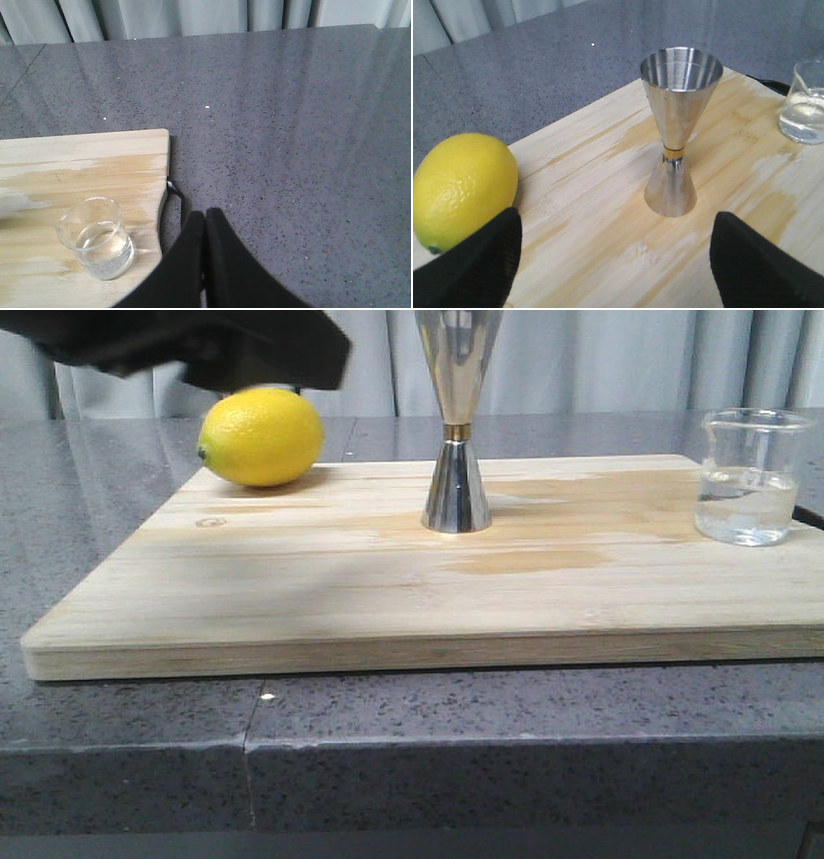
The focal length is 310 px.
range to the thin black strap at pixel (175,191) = 34.9cm
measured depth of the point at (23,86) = 54.2cm
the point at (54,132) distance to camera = 45.0cm
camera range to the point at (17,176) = 37.0cm
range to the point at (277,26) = 65.2cm
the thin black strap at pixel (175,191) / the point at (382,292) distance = 21.5cm
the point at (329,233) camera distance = 31.5cm
